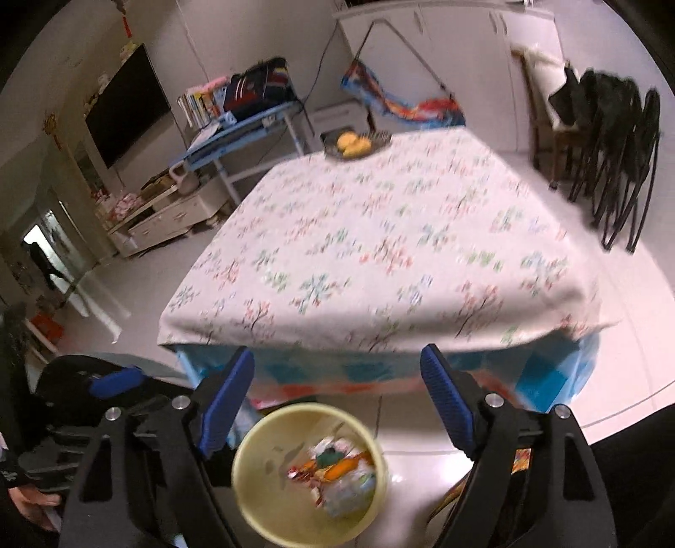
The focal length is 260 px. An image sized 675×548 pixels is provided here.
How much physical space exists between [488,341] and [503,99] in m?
1.419

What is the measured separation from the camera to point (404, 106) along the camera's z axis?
1035 millimetres

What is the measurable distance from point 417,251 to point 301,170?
1.299 feet

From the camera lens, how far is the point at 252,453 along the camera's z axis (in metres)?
0.321

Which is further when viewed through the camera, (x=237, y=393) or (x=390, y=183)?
(x=390, y=183)

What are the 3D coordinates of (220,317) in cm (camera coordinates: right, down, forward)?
(-12.7, 3.7, 26.0)

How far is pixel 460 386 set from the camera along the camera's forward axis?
7.8 centimetres

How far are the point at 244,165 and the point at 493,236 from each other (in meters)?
1.781

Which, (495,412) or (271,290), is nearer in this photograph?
(495,412)

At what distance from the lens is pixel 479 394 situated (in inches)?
2.88

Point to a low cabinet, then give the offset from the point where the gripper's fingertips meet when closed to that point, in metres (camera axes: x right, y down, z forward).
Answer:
(168, 219), offset (-1.312, -0.535, 1.537)

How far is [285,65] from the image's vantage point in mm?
983

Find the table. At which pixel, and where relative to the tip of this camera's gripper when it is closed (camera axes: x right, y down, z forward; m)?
(380, 236), offset (0.045, -0.087, 0.143)

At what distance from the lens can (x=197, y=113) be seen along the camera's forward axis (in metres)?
1.228

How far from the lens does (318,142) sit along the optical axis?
4.227ft

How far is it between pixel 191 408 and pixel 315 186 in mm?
431

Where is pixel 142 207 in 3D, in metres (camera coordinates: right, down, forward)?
(-1.632, -0.636, 1.655)

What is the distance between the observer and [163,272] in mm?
1551

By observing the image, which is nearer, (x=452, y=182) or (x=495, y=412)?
(x=495, y=412)
